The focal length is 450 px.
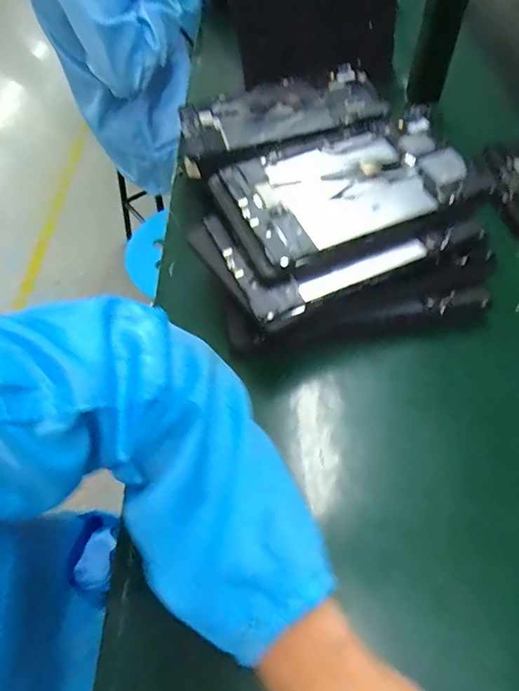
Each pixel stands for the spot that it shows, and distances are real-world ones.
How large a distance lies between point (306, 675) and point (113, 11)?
1052 mm

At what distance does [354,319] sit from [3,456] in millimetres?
315

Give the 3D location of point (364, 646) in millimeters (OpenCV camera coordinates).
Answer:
(60, 171, 254)

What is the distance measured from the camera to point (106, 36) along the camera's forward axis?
0.865 m

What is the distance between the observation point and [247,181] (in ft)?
1.463

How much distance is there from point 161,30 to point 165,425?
90.8 centimetres

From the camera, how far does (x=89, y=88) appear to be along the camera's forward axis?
102.5 cm

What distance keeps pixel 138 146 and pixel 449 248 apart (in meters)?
0.941

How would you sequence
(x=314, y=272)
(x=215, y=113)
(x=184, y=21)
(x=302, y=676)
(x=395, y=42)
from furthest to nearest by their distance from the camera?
1. (x=184, y=21)
2. (x=395, y=42)
3. (x=215, y=113)
4. (x=314, y=272)
5. (x=302, y=676)

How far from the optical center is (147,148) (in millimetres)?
1135

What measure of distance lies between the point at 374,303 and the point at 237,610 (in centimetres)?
28.5

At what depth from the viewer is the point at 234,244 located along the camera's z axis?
1.418 ft

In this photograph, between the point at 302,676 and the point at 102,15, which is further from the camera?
the point at 102,15

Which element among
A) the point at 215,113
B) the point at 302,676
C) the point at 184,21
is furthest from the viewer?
the point at 184,21

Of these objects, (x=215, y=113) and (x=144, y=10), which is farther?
(x=144, y=10)

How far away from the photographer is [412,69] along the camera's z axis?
662mm

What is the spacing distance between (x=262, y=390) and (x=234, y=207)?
185 millimetres

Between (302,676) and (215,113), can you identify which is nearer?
(302,676)

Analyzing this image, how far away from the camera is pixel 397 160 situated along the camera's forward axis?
0.465 m

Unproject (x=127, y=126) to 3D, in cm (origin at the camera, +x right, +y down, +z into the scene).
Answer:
(-32.1, -53.2, 108.6)

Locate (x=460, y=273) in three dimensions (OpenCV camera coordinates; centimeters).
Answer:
(19.5, -7.0, 43.4)

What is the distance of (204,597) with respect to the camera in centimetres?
25.7

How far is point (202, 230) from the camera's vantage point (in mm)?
468
